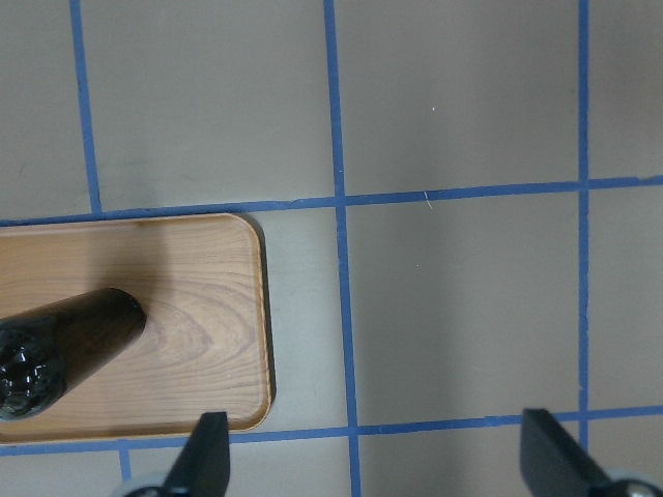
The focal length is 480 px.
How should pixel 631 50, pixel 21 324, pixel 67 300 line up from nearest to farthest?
pixel 21 324
pixel 67 300
pixel 631 50

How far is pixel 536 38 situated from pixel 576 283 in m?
0.24

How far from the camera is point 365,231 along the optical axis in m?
0.48

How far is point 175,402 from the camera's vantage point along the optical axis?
0.49 meters

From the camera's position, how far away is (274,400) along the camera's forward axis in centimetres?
49.5

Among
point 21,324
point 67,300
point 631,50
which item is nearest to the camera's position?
point 21,324

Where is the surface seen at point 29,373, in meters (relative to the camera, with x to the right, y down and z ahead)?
(-0.200, 0.082, 0.311)

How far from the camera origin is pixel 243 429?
488 mm

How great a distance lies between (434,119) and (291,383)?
11.90 inches

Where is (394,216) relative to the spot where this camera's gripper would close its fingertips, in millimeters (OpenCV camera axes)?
(46, -89, 317)

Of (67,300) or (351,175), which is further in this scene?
(351,175)

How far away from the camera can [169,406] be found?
1.623 feet

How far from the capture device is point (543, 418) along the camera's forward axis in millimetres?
137

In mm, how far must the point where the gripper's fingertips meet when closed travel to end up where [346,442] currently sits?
371

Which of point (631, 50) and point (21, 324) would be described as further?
point (631, 50)

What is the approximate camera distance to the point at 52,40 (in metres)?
0.46

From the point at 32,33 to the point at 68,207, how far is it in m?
0.17

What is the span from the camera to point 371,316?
19.20 inches

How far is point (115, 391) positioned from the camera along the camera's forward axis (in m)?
0.49

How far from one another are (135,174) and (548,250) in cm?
41.8

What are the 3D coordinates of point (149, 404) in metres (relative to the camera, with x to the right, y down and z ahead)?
(-0.192, 0.162, 0.494)

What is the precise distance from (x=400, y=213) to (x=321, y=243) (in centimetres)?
8.4

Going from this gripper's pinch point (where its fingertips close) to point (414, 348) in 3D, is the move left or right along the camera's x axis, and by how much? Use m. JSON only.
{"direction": "right", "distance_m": 0.069}

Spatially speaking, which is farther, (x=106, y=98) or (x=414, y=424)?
(x=414, y=424)

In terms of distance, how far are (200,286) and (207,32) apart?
9.71 inches

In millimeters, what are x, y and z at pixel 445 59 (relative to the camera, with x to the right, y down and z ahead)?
(106, -181, 461)

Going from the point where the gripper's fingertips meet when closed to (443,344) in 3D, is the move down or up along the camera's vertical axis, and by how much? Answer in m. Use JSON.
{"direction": "down", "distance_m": 0.040}
